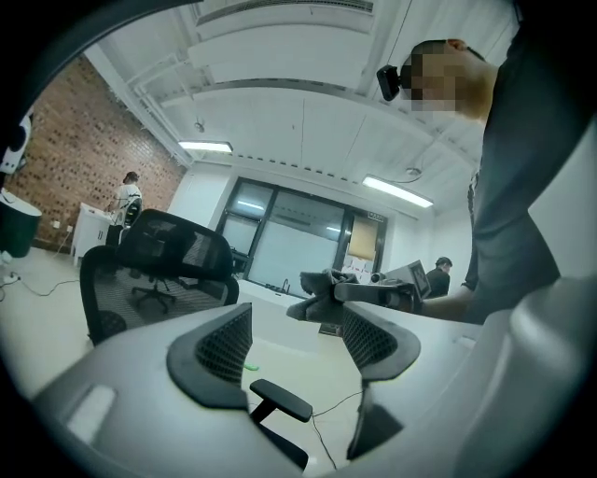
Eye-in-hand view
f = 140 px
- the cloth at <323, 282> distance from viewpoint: 0.2 metres.
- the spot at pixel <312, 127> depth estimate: 1.7 metres.
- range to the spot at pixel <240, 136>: 2.2 metres.
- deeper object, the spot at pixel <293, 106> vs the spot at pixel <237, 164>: The spot at pixel <237, 164>.
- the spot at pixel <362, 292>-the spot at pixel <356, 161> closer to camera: The spot at pixel <362, 292>.
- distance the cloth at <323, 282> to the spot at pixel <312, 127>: 2.3 metres.
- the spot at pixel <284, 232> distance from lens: 3.0 metres.
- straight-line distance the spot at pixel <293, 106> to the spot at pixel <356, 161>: 1.3 metres.
